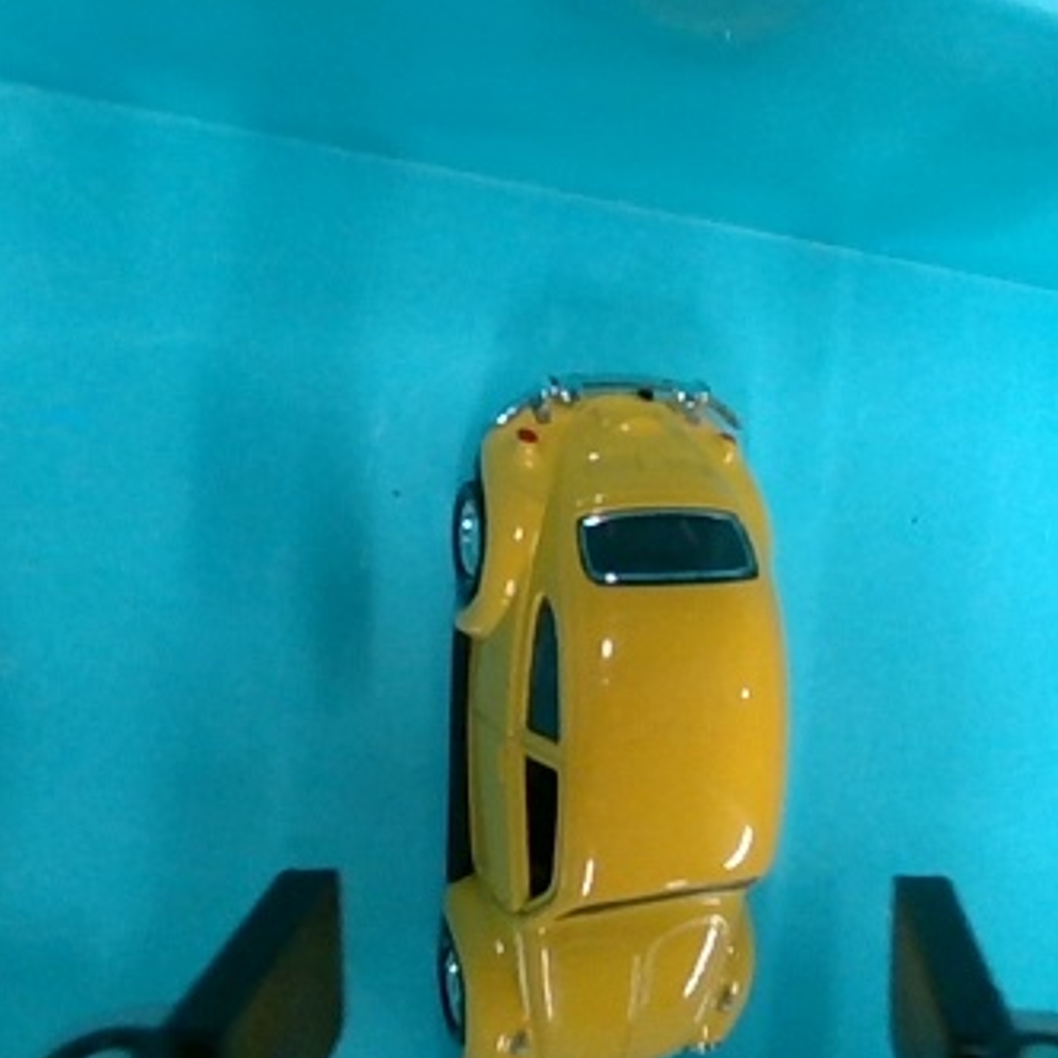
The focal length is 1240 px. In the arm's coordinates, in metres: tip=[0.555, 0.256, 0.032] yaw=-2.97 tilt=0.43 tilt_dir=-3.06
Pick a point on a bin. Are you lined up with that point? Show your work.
Bin: at (619, 33)
Where the gripper would land: (602, 905)
Gap right in the image ≈ -0.005 m
Gap up in the image ≈ 0.110 m
Image right, in the arm's axes = (cos(yaw), sin(yaw)) = (cos(-2.97), sin(-2.97)) = (-0.985, -0.171)
Image up, in the arm's axes = (-sin(yaw), cos(yaw)) = (0.171, -0.985)
Move = gap right × image right + gap up × image up = -0.005 × (-0.985, -0.171) + 0.110 × (0.171, -0.985) = (0.024, -0.107) m
Goal = tip + move = (0.555, 0.256) + (0.024, -0.107) = (0.579, 0.149) m
Length of the move = √(0.024² + (-0.107)²) = 0.110 m
Lined up (within 0.02 m)? 0.110 ≥ 0.02, so no
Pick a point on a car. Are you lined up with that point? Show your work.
Car: at (619, 750)
Where the gripper would land: (602, 905)
Gap right in the image ≈ 0.003 m
Gap up in the image ≈ 0.022 m
Image right, in the arm's axes = (cos(yaw), sin(yaw)) = (cos(-2.97), sin(-2.97)) = (-0.985, -0.171)
Image up, in the arm's axes = (-sin(yaw), cos(yaw)) = (0.171, -0.985)
Move = gap right × image right + gap up × image up = 0.003 × (-0.985, -0.171) + 0.022 × (0.171, -0.985) = (0.001, -0.022) m
Goal = tip + move = (0.555, 0.256) + (0.001, -0.022) = (0.556, 0.234) m
Length of the move = √(0.001² + (-0.022)²) = 0.022 m
Lined up (within 0.02 m)? 0.022 ≥ 0.02, so no
